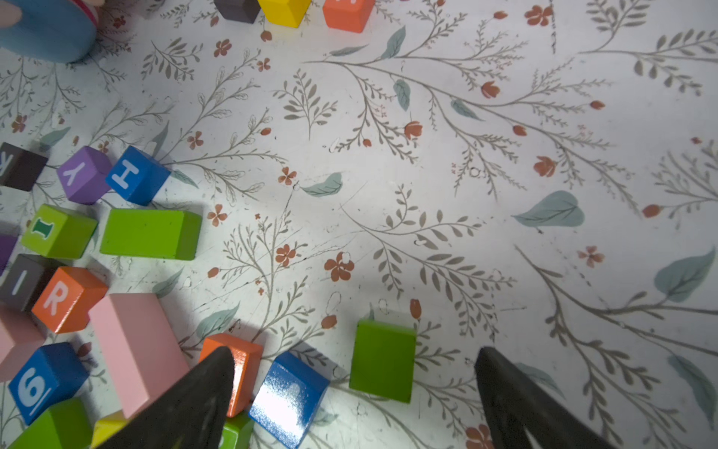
- Could you estimate how far the pale pink block at (146, 362) is from the fingertips of the gripper in centimeters? Round it. Just the number.
= 12
- To line the hand up with the purple cube at (86, 169), how far left or right, and how far up or down in centimeters? Round it. Just the number. Positive means right and up.
= [-20, +4]
- What is the forward (approach-axis) distance from the jaw tips to the purple cube at (86, 169) in centimeters? Round it. Just the number.
= 12
